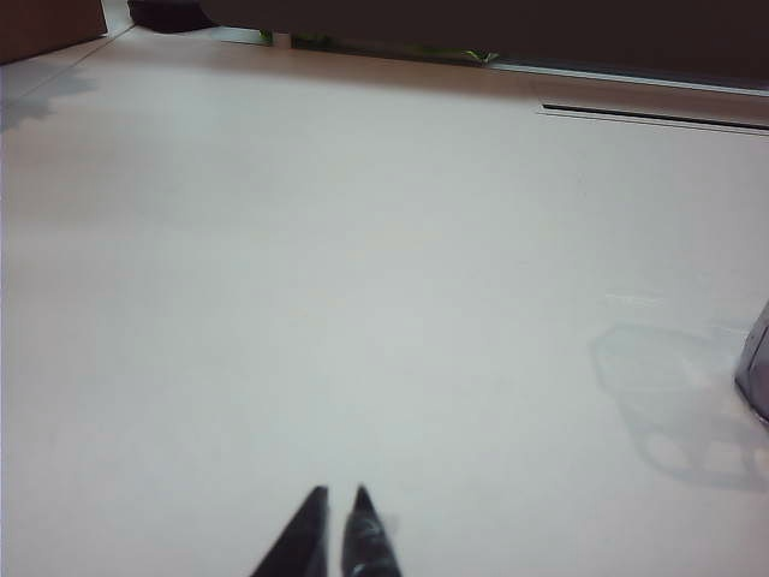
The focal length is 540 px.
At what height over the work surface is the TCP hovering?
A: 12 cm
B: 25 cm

A

